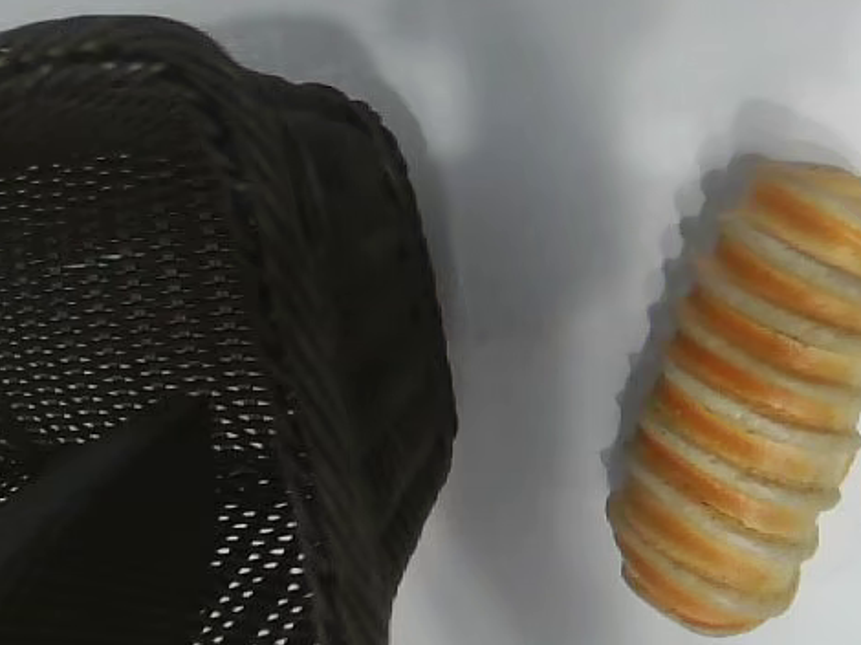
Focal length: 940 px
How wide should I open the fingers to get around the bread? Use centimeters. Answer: about 5.6 cm
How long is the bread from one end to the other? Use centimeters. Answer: about 13.8 cm
